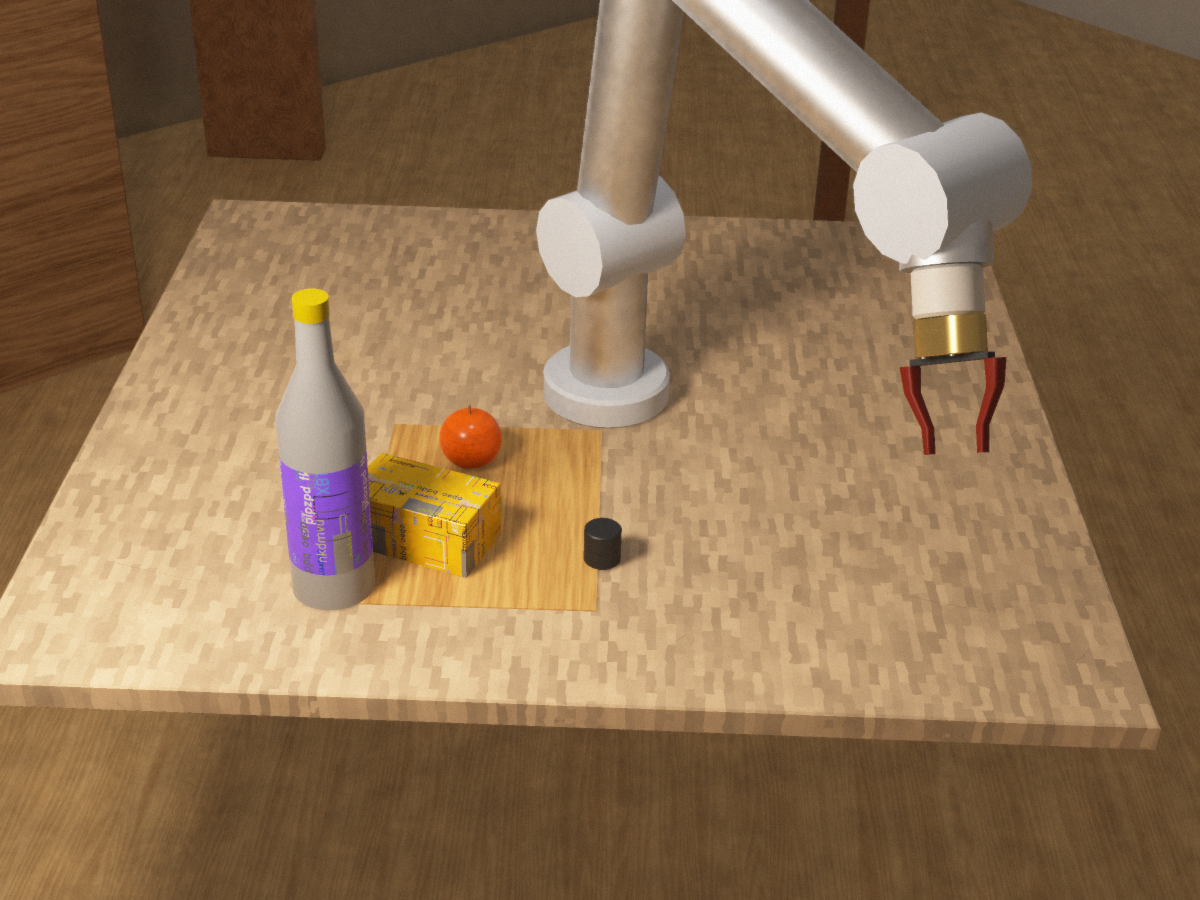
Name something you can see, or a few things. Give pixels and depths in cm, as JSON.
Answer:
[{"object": "cylinder", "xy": [602, 543], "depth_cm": 154.0}, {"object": "box", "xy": [432, 514], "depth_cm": 152.2}]

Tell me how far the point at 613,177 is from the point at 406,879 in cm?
101.4

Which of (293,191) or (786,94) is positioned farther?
(293,191)

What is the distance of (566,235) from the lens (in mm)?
1676

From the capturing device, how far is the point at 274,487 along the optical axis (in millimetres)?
1661

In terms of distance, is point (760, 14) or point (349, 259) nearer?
point (760, 14)

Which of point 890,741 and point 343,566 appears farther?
point 890,741

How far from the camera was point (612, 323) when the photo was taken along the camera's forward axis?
67.96 inches

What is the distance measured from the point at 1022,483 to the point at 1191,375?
175.4 cm

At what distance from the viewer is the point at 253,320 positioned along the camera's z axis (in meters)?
1.945

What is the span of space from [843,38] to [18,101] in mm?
1908

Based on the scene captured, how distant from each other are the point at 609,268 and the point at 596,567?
310mm

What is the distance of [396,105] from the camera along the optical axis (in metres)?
4.353

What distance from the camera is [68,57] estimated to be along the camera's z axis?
290.5cm

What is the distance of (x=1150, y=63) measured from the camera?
15.600ft

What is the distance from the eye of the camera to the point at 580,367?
1770 millimetres

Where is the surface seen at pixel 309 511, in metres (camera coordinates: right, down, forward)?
(-0.253, 0.054, 1.440)

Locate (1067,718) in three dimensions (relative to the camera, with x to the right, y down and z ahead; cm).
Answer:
(39.8, 22.8, 140.5)
